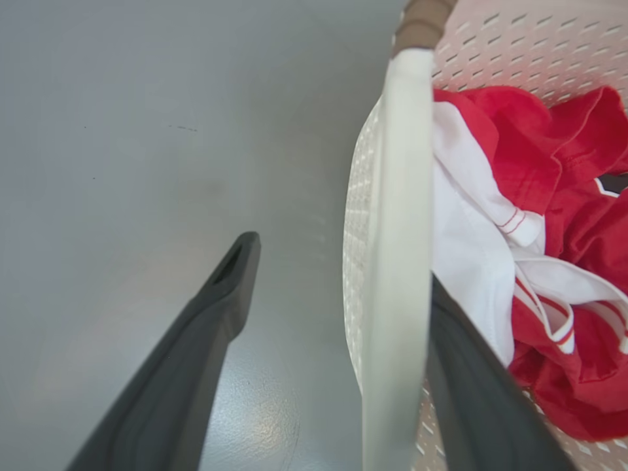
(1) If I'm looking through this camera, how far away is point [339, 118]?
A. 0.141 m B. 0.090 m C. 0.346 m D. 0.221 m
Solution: D.
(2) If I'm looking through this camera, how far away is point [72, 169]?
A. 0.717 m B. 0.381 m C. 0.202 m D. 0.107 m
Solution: C.
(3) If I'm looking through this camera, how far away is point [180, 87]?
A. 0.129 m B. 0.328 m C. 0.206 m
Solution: C.
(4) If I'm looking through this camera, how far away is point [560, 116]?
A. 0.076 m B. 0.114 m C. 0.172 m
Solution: C.
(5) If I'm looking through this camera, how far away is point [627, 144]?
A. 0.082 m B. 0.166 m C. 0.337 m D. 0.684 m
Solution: B.
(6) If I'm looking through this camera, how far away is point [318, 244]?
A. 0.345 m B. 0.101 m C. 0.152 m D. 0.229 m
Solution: D.
